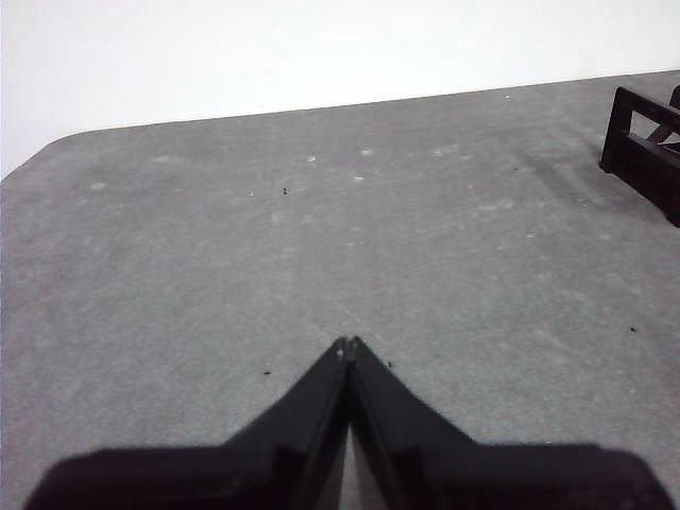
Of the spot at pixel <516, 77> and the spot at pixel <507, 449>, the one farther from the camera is the spot at pixel <516, 77>.
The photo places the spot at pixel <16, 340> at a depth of 32.8 cm.
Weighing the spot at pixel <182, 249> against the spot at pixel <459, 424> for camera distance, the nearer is the spot at pixel <459, 424>.
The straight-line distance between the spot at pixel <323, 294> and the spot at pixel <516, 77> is 56.4 cm.
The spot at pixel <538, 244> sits 37.2 cm from the camera.
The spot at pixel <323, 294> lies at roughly 34.3 cm from the camera.
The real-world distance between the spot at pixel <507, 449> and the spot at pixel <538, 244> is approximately 34.1 cm.
